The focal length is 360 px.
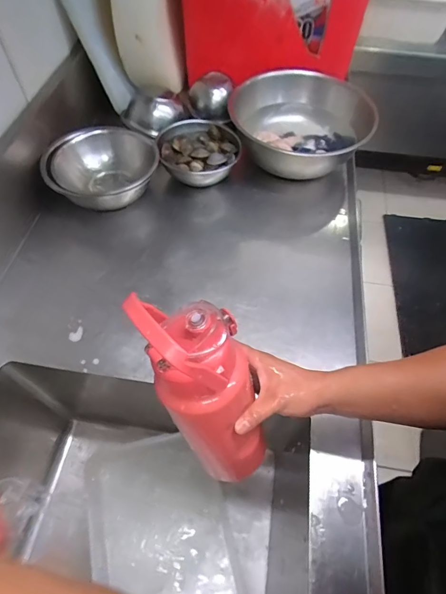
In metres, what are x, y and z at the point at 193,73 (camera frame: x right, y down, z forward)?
(-0.102, -0.764, 1.232)

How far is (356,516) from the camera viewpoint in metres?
0.487

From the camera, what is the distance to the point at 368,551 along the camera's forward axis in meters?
0.468

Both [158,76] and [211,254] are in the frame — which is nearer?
[211,254]

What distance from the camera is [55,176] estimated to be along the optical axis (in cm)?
69.8

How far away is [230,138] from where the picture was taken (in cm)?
82.2

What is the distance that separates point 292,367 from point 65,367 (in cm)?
37.6

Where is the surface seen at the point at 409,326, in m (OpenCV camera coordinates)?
(0.892, 0.142, 1.723)

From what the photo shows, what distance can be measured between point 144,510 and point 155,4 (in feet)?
3.550

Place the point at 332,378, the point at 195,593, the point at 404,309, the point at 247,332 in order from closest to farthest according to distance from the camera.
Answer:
1. the point at 332,378
2. the point at 247,332
3. the point at 195,593
4. the point at 404,309

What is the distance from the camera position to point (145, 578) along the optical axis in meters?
0.701

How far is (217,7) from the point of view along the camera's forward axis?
0.898m

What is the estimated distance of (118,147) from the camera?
0.775 m

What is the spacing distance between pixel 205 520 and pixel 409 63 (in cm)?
172.5

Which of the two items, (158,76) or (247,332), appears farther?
(158,76)

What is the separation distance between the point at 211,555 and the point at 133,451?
0.842 ft

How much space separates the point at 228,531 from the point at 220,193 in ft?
2.384

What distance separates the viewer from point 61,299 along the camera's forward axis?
657mm

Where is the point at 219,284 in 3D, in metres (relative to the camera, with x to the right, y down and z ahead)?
(-0.006, -0.024, 0.697)

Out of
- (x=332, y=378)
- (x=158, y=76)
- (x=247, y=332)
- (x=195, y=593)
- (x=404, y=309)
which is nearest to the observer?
(x=332, y=378)

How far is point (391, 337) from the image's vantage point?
173.1 cm

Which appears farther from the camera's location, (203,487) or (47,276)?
(203,487)

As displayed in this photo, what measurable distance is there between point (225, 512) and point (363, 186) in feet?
6.628
